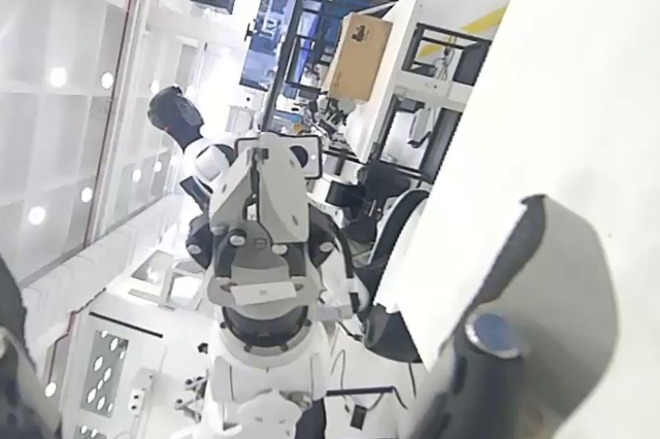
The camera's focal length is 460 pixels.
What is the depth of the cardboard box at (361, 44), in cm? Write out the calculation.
True size ≈ 32.8 cm
Opposite edges: (346, 98), (370, 15)
Size in the image = √((370 − 346)² + (98 − 15)²) = 86 px
Depth = focal length × true size / size in the image = 460 × 32.8 / 86 = 175.4 cm
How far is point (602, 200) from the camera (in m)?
0.283
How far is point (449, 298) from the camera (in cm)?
46.6
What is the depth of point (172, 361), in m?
5.028
